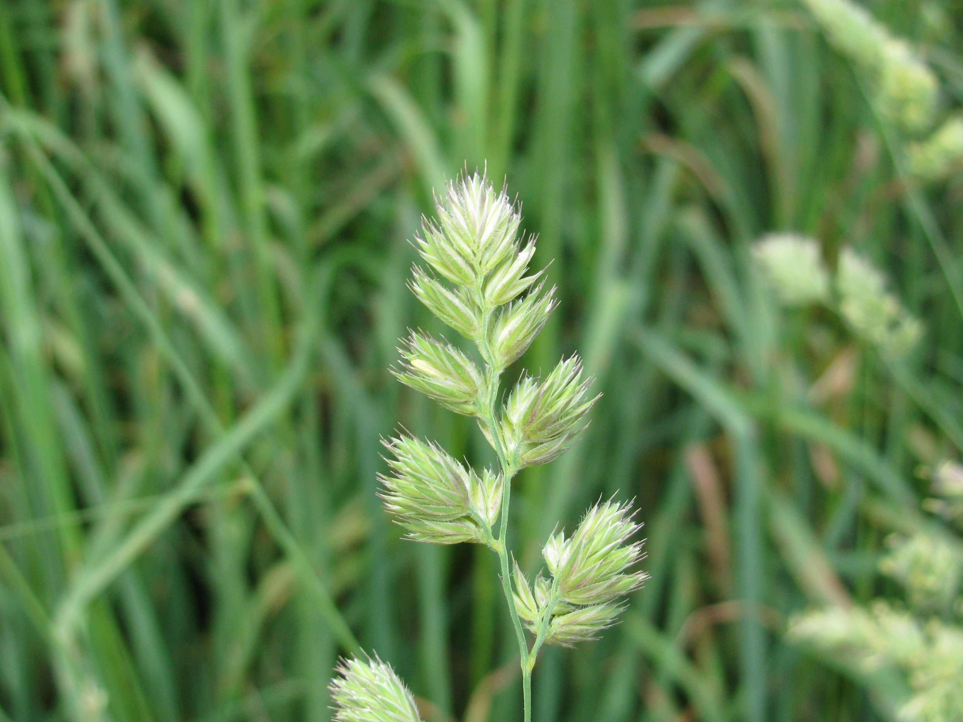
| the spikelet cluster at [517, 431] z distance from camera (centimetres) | 12.4 |
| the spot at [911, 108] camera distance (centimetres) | 22.3 |
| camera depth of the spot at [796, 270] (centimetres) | 23.7 |
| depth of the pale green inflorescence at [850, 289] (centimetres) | 21.8 |
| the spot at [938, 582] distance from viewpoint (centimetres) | 19.5 |
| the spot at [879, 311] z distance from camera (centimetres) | 21.8 |
